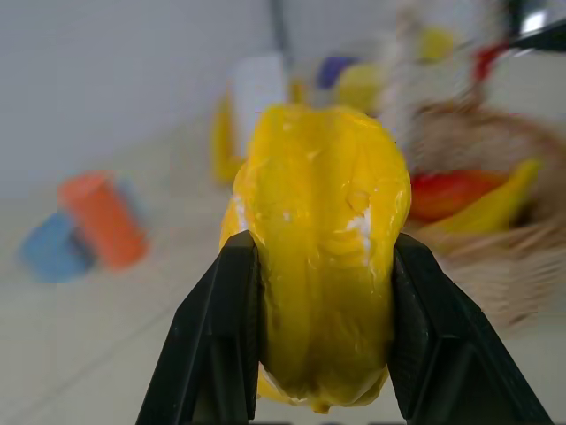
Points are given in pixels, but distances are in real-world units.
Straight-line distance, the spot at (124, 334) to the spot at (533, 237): 12.3 inches.
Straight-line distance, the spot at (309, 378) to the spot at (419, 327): 1.1 inches.
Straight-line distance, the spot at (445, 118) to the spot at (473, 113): 1.0 inches.
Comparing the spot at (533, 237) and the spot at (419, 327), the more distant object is the spot at (533, 237).
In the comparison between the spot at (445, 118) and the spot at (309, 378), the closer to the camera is the spot at (309, 378).
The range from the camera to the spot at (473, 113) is 12.5 inches.
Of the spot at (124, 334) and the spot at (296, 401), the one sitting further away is the spot at (124, 334).
